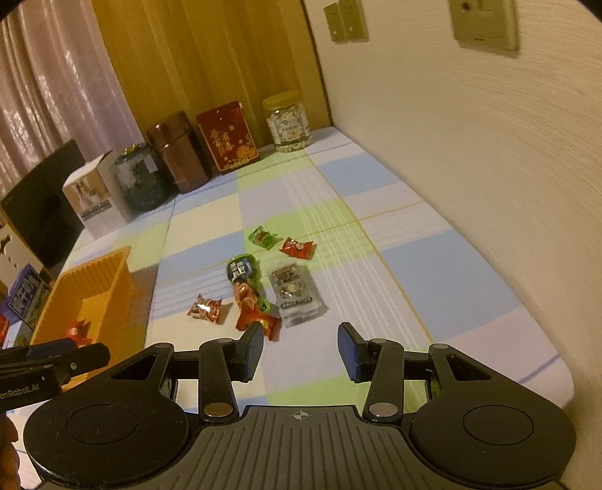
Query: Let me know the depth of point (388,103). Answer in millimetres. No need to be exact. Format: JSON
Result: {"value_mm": 401}
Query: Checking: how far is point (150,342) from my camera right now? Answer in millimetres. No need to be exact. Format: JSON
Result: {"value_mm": 343}
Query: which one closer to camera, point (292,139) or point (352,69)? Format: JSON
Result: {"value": "point (352,69)"}
